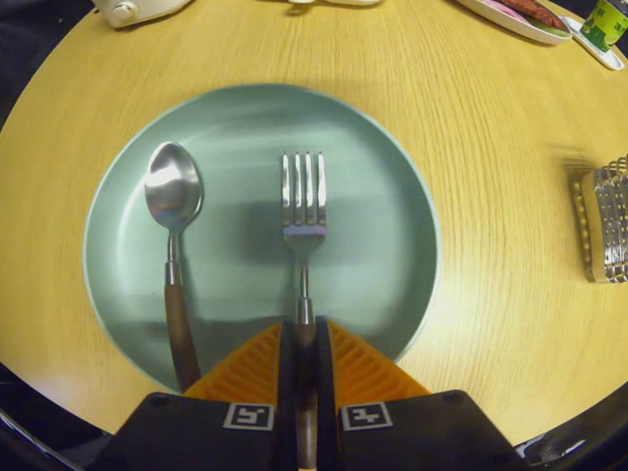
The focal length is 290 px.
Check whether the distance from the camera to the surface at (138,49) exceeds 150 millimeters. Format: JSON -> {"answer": true}
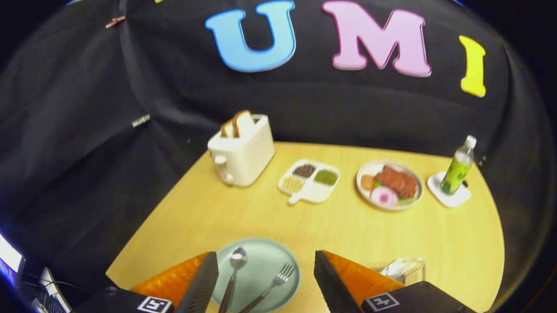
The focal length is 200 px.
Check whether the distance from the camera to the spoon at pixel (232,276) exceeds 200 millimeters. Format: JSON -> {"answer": true}
